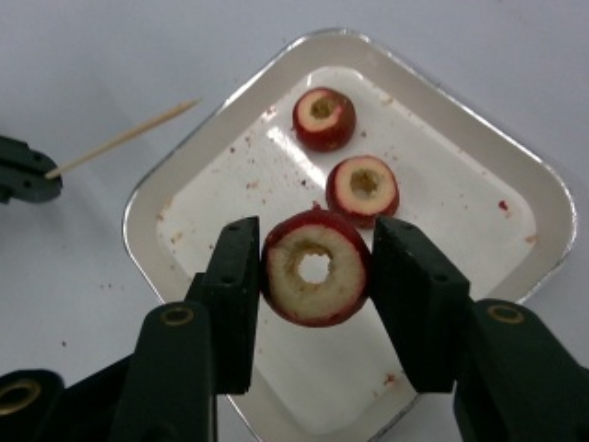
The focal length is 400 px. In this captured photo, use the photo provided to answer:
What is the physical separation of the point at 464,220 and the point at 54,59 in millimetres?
275

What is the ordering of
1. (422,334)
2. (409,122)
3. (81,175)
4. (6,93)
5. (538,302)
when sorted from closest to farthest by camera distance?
1. (422,334)
2. (538,302)
3. (409,122)
4. (81,175)
5. (6,93)

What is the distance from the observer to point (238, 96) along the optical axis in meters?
0.195

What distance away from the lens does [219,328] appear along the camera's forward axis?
0.071 meters

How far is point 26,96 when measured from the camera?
25.8 cm

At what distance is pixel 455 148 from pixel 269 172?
0.280 feet

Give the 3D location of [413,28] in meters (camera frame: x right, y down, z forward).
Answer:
(0.060, -0.098, 0.205)

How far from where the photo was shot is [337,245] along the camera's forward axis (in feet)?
0.276

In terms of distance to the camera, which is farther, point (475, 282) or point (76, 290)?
point (76, 290)

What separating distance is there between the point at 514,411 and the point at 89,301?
0.659ft

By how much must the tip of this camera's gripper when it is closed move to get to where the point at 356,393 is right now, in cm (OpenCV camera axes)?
(1.9, 5.9, 4.5)

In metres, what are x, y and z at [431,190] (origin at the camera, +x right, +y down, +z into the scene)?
(0.059, -0.013, 0.175)

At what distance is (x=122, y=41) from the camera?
0.833 feet

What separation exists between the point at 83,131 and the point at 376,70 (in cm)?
17.4

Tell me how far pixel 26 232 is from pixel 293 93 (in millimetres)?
171

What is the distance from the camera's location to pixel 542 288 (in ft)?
0.514

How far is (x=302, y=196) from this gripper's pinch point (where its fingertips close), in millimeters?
78

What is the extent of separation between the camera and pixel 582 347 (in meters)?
0.148

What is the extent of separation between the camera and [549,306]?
6.07 inches

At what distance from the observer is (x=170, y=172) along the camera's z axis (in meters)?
0.196

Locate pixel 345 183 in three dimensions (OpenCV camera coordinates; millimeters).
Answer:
(20, -15, 163)

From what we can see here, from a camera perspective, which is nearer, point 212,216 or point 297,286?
point 297,286

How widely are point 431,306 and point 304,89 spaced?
16.0 cm

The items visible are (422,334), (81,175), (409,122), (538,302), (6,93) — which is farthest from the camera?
(6,93)

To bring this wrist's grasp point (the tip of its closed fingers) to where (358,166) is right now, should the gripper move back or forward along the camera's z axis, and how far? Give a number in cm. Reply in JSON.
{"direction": "forward", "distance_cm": 5.1}

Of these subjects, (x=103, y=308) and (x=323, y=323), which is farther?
(x=103, y=308)

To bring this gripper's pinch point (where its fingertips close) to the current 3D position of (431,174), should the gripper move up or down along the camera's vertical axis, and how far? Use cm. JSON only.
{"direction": "up", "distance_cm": 2.9}
